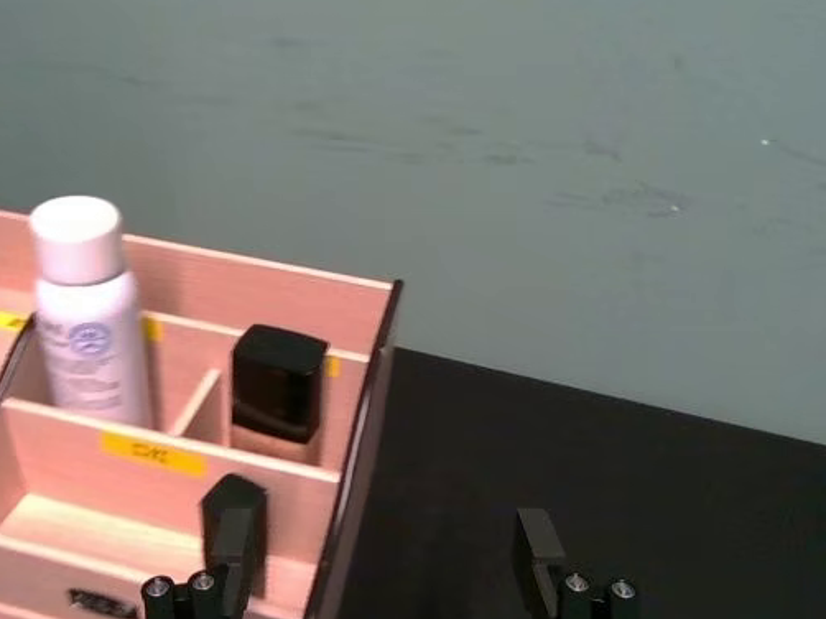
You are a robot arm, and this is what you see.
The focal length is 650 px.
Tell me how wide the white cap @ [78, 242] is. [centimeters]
About 3.3 cm.
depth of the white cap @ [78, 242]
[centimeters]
The camera is 25.8 cm from the white cap @ [78, 242].
